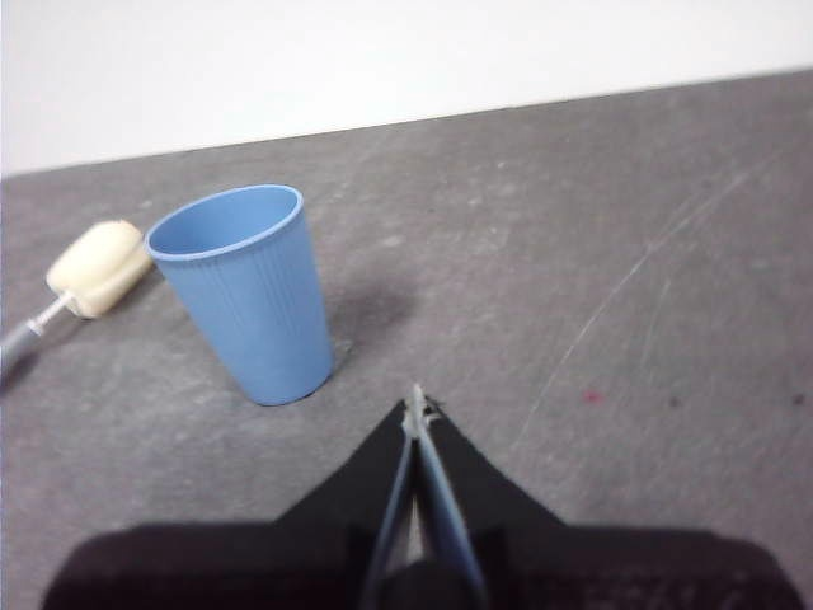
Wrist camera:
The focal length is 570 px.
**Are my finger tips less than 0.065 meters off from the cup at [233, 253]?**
no

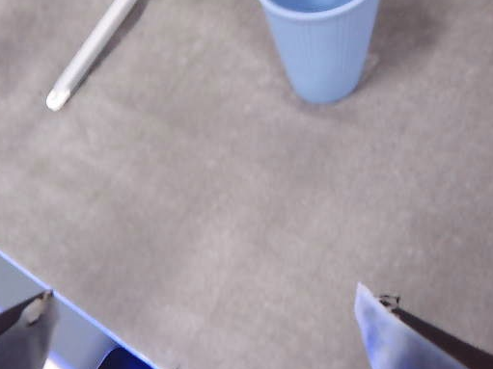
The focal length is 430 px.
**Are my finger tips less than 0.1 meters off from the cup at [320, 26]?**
no

